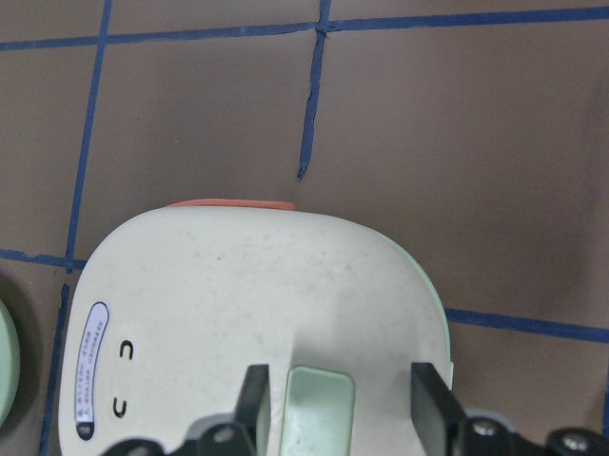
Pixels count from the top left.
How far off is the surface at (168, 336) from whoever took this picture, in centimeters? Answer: around 20.8 cm
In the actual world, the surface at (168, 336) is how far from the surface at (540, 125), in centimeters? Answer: around 30.4 cm
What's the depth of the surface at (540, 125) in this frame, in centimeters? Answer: around 33.7 cm
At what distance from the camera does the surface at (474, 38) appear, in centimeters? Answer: around 35.8 cm
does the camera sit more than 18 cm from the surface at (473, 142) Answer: yes
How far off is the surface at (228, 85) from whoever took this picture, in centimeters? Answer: around 42.2 cm
